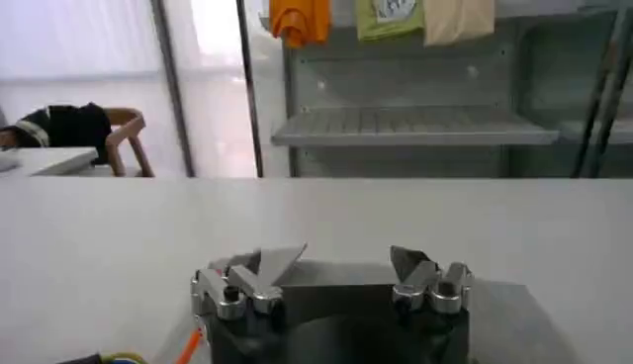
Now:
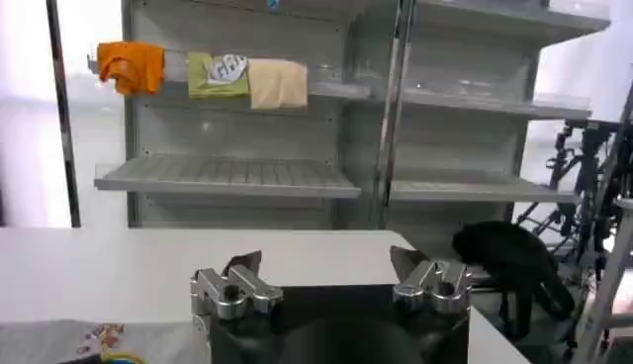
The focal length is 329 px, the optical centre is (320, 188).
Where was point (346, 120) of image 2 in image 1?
[525, 50]
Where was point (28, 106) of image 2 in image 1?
[204, 76]
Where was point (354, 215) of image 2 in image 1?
[540, 165]
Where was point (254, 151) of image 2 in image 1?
[412, 99]
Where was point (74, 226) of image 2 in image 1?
[258, 176]
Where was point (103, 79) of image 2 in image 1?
[275, 35]
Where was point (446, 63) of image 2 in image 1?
out of view
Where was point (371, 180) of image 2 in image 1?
[581, 120]
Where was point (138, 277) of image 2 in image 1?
[386, 228]
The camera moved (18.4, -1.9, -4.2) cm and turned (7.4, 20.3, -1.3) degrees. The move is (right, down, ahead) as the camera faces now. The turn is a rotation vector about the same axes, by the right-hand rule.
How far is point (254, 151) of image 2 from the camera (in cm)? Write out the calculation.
Same point in image 1: (412, 99)
Lens distortion: small
Without the rotation = (412, 99) rotated by (-7.4, -20.3, 1.3) degrees = (294, 147)
Parallax in x = 294 - 254 = 40 px
Pixels from centre = 294 - 320 = -26 px
Depth = (focal length * move right - pixels from centre * move ahead) / parallax = (329 * 18.4 - (-26) * (-4.2)) / 40 = (6053.6 - 109.2) / 40 = 5944.4 / 40 = 148.6 cm
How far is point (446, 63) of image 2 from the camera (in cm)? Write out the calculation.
Same point in image 1: out of view, so can't triangulate
Depth by eye ~ 156.2 cm
